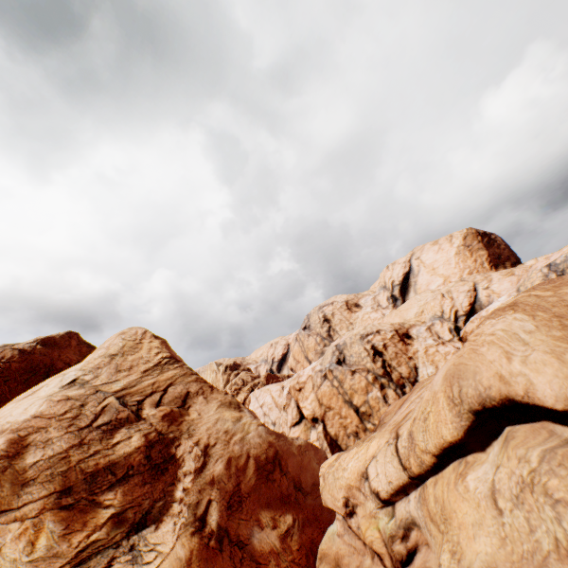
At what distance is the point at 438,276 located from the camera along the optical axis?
73.2m

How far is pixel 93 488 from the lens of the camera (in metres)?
19.4

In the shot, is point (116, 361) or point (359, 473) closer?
point (359, 473)

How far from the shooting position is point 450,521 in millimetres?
9689

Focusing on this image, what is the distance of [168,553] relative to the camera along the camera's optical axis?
17405 millimetres

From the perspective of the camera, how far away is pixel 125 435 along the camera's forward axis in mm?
21860

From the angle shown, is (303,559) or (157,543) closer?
(157,543)

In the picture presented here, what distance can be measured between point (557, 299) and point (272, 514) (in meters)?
21.1

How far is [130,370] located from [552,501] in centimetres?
3040

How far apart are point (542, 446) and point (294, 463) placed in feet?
61.3

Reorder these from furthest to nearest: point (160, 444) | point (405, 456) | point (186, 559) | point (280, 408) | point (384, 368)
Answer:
1. point (280, 408)
2. point (384, 368)
3. point (160, 444)
4. point (186, 559)
5. point (405, 456)

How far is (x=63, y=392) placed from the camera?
25366 millimetres

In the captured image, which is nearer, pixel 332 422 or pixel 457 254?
pixel 332 422

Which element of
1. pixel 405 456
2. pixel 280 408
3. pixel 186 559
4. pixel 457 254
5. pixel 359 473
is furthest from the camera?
pixel 457 254

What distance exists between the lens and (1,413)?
24003 mm

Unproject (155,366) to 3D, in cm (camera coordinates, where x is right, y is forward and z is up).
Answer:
(-1254, 2988, -815)

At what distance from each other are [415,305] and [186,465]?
4416 cm

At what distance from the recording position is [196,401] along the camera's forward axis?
2702 cm

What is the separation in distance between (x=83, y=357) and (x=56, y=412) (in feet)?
99.3

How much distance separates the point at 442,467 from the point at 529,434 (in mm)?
3337

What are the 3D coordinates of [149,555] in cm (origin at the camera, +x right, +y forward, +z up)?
(-761, 1740, -1535)

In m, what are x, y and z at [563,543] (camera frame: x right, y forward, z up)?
(6.50, 7.07, -6.04)

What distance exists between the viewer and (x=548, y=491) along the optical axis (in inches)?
291
